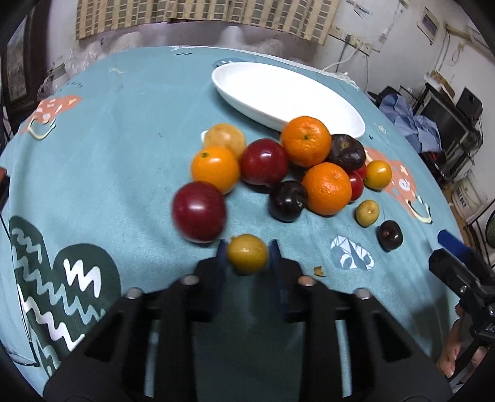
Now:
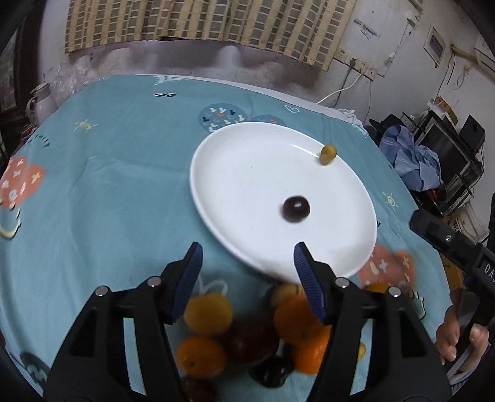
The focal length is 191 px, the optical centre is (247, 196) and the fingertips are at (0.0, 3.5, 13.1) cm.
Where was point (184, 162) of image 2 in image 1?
[204, 82]
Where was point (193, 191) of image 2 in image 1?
[215, 81]
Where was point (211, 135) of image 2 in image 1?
[224, 65]
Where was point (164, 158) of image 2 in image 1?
[187, 81]
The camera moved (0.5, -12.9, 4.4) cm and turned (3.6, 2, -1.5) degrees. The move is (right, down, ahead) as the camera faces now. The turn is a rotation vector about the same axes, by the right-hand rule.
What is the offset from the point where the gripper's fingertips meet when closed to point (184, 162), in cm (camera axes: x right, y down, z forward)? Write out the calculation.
Match in image 1: (204, 82)
Lens distortion: too large to triangulate
Depth ≈ 23.8 cm
Right of the camera ≈ -8.2 cm
Down from the camera ≈ -4.4 cm
Offset = (right, down, depth) - fingertips = (-8.2, -4.4, 23.8) - (0.0, 3.5, 13.1) = (-8.2, -7.9, 10.7) cm
Between the fingers? no
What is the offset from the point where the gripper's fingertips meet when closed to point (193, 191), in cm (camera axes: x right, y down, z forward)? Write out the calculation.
Match in image 1: (215, 81)
Lens distortion: too large to triangulate
Depth ≈ 17.3 cm
Right of the camera = (x - centre x) · depth / focal length = (193 - 247) · 17.3 / 191 = -4.9 cm
Down from the camera = (y - centre y) · depth / focal length = (191 - 196) · 17.3 / 191 = -0.5 cm
Offset = (right, down, depth) - fingertips = (-4.9, -0.5, 17.3) - (0.0, 3.5, 13.1) = (-4.9, -4.0, 4.2) cm
Between the fingers? no
